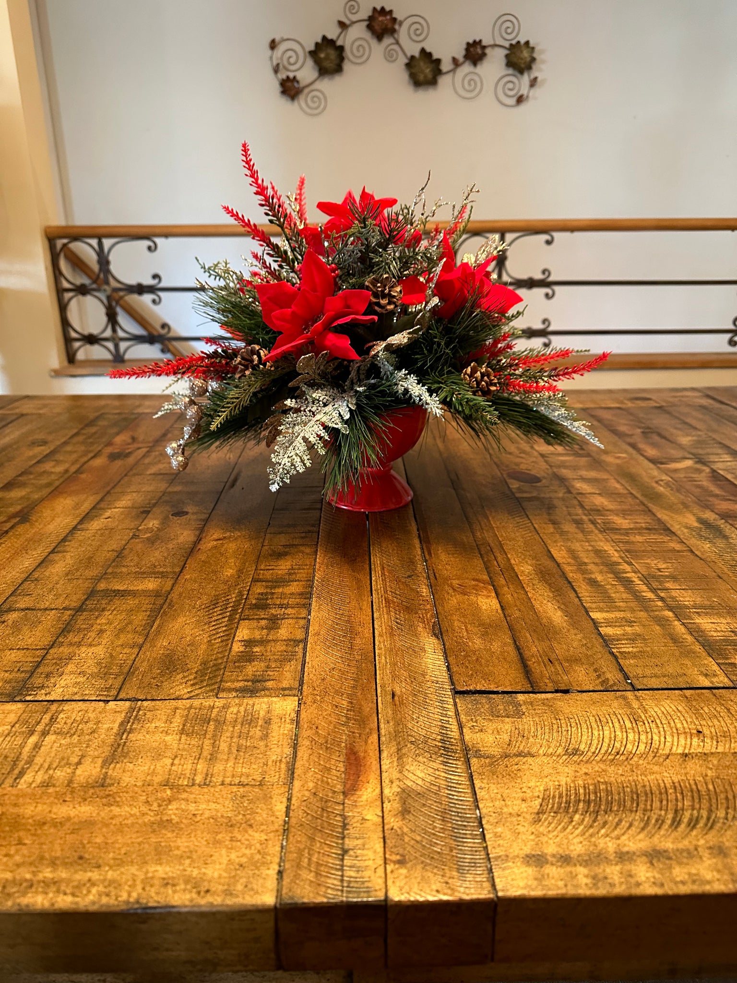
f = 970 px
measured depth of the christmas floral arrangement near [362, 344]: 1.07 m.
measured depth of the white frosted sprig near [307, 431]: 0.99 m.
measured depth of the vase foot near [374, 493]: 1.17 m.
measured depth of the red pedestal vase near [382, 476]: 1.18 m.
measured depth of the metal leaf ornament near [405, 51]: 3.64 m.
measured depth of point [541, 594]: 0.97 m.
